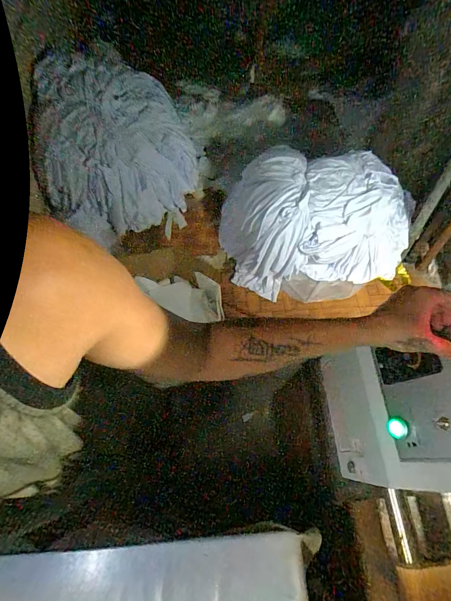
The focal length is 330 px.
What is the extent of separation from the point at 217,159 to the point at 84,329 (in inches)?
73.75

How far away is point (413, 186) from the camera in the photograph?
158.8 centimetres

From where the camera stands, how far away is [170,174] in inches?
62.66

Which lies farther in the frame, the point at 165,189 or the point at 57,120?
the point at 165,189

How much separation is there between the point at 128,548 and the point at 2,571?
0.615 ft

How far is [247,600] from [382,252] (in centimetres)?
143.6

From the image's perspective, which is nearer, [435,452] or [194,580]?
[435,452]

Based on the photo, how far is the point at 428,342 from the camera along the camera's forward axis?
0.394 metres

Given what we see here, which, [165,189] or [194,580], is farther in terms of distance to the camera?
[165,189]

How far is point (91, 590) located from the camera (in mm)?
517

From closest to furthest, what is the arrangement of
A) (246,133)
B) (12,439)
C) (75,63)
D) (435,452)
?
(12,439) → (435,452) → (75,63) → (246,133)

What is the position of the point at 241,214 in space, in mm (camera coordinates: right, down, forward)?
(82, -435, 1662)

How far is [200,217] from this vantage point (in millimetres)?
1744

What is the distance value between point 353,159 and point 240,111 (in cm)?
89.2

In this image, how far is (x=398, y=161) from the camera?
153.8cm

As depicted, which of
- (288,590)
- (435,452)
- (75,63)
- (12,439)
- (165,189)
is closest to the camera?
(12,439)

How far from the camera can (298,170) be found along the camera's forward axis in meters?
1.445

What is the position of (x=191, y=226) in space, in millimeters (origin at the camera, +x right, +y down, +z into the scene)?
(-181, -392, 1747)

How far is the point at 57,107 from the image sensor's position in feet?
4.448

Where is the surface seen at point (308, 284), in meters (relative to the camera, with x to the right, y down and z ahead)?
(0.411, -0.083, 1.648)

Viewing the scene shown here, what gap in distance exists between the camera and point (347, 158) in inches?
57.44

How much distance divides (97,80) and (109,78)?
0.082m

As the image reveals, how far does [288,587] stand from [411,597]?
0.742ft
